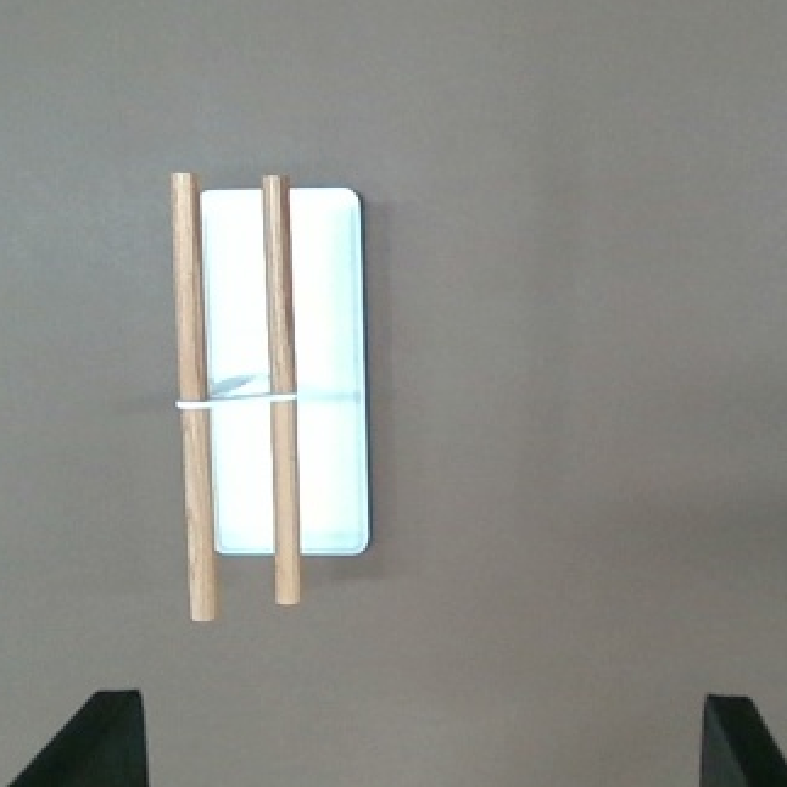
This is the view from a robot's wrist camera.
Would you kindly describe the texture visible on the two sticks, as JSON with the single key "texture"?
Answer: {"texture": "wood grain"}
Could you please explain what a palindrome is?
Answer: A palindrome is a word or phrase that reads the same forwards and backwards, such as "level".
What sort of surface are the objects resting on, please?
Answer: A plain, greyish-brown surface
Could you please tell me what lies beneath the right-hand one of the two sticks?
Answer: A white, rectangular object with rounded corners lies beneath the right-hand stick.
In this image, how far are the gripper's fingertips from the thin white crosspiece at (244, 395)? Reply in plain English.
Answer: Distance from the fingertips to the thin white crosspiece at (244, 395): 38.6 centimeters.
